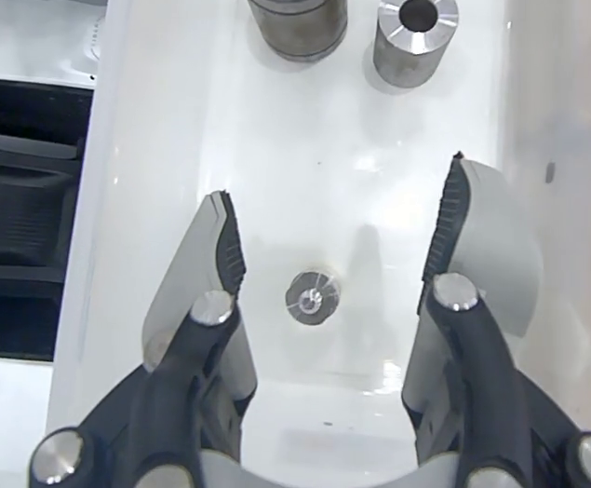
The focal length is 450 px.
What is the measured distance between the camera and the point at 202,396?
0.260ft

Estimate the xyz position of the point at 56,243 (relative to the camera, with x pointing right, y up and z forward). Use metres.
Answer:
(-0.310, 0.002, 0.610)

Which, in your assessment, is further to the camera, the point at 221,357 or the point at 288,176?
the point at 288,176

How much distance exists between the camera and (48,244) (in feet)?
1.996

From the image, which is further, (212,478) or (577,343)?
(577,343)

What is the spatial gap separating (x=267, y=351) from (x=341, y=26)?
18.2cm

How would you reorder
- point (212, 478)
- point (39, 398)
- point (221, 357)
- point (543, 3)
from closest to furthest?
point (212, 478), point (221, 357), point (543, 3), point (39, 398)

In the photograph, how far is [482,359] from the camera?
76 millimetres

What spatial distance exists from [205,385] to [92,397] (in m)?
0.114

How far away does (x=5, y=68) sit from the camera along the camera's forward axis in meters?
0.512

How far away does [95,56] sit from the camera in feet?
1.650

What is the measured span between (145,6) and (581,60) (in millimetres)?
177

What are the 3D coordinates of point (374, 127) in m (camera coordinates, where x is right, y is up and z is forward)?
(0.043, 0.066, 0.246)

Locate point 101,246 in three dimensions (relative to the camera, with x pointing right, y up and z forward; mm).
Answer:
(-70, -1, 170)

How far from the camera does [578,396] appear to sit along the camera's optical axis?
15.9 cm

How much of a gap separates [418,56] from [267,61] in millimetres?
95

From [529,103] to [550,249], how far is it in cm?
8.2

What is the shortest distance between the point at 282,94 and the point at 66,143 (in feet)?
1.828

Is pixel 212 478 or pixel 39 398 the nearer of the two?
pixel 212 478

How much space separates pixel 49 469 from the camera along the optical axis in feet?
0.243

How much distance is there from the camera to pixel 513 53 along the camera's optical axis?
0.230 meters

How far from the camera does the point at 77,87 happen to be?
507 millimetres

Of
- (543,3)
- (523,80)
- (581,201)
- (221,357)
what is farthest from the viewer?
(523,80)
